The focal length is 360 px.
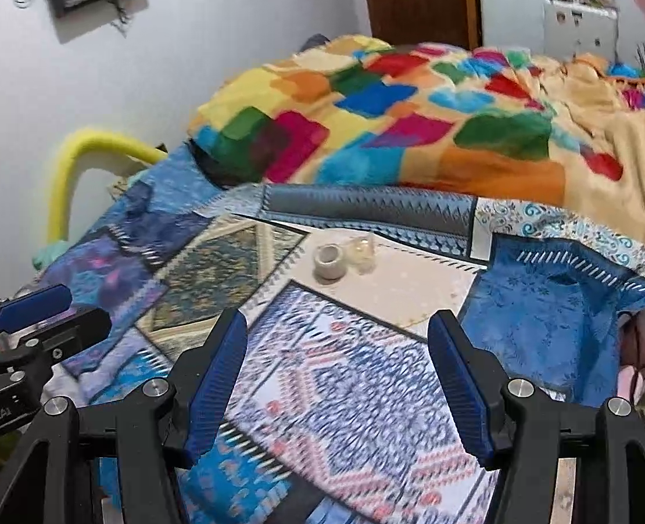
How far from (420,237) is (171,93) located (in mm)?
1295

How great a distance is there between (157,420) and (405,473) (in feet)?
0.814

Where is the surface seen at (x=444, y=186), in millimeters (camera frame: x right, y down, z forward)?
(164, -99, 454)

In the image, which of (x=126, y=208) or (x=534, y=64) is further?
(x=534, y=64)

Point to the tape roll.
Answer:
[329, 262]

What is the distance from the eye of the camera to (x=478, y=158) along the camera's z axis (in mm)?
434

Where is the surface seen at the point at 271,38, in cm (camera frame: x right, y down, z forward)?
(-29.0, -121.6, 167.4)

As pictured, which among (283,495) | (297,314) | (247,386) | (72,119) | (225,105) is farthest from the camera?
(72,119)

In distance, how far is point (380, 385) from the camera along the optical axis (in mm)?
311

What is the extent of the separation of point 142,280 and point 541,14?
6.768 ft

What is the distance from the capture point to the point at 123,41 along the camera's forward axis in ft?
3.284

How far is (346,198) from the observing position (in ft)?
1.770

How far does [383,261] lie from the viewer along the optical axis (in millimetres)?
410

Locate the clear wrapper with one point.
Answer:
(361,252)

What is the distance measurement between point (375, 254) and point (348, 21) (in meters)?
2.599

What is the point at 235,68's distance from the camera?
1534 millimetres

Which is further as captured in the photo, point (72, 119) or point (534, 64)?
point (72, 119)

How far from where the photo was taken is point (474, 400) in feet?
0.252

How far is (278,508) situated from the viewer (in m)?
0.249
